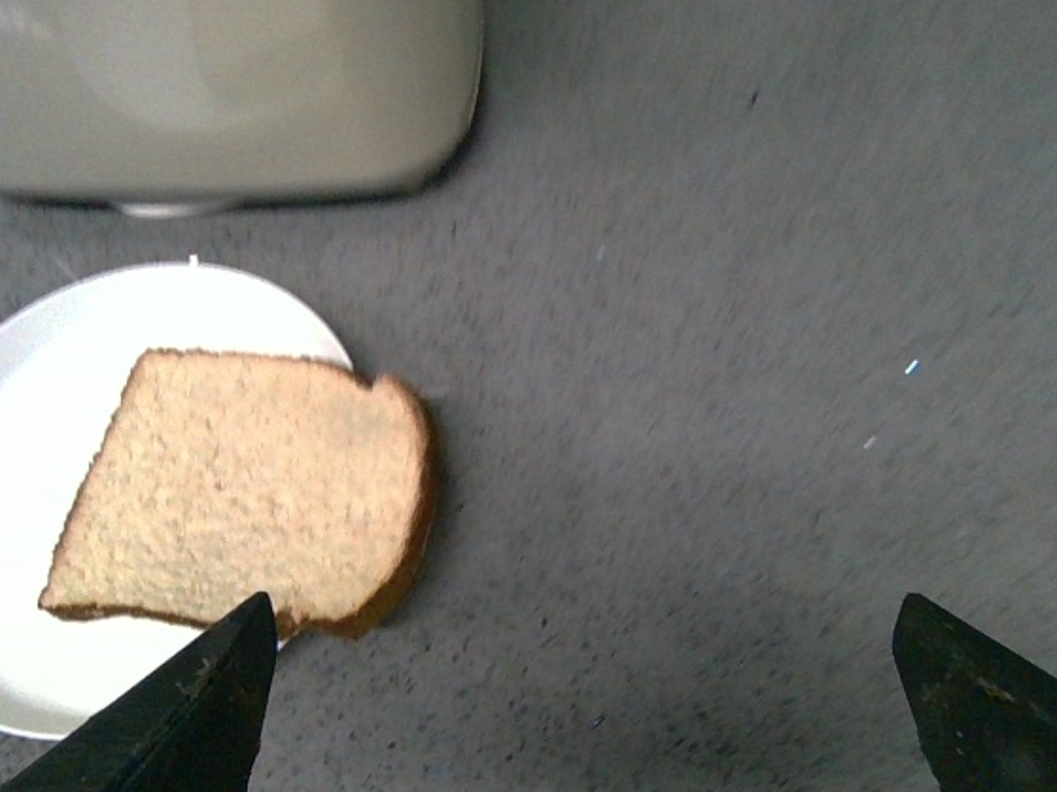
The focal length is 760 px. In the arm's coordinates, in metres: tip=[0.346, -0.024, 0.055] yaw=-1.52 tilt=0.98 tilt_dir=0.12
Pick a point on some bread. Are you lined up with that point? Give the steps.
Bread: pixel (250, 473)
Going straight down, the gripper lands at: (579, 734)
Error right in the image ~ -0.114 m
Error up in the image ~ 0.084 m
Image right, in the arm's axes = (cos(yaw), sin(yaw)) = (cos(-1.52), sin(-1.52)) = (0.051, -0.999)
Image up, in the arm's axes = (-sin(yaw), cos(yaw)) = (0.999, 0.051)
Move = error right * image right + error up * image up = -0.114 * (0.051, -0.999) + 0.084 * (0.999, 0.051) = (0.078, 0.118) m
Target = tip + move = (0.346, -0.024) + (0.078, 0.118) = (0.424, 0.094) m
Length of the move = sqrt(0.078**2 + 0.118**2) = 0.141 m
Lined up (within 0.02 m)? 0.141 >= 0.02, so no
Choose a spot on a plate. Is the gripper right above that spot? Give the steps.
Plate: pixel (2, 441)
Going straight down, the gripper lands at: (579, 734)
Error right in the image ~ -0.230 m
Error up in the image ~ 0.109 m
Image right, in the arm's axes = (cos(yaw), sin(yaw)) = (cos(-1.52), sin(-1.52)) = (0.051, -0.999)
Image up, in the arm's axes = (-sin(yaw), cos(yaw)) = (0.999, 0.051)
Move = error right * image right + error up * image up = -0.230 * (0.051, -0.999) + 0.109 * (0.999, 0.051) = (0.097, 0.235) m
Target = tip + move = (0.346, -0.024) + (0.097, 0.235) = (0.443, 0.211) m
Length of the move = sqrt(0.097**2 + 0.235**2) = 0.254 m
Lined up (within 0.02 m)? 0.254 >= 0.02, so no
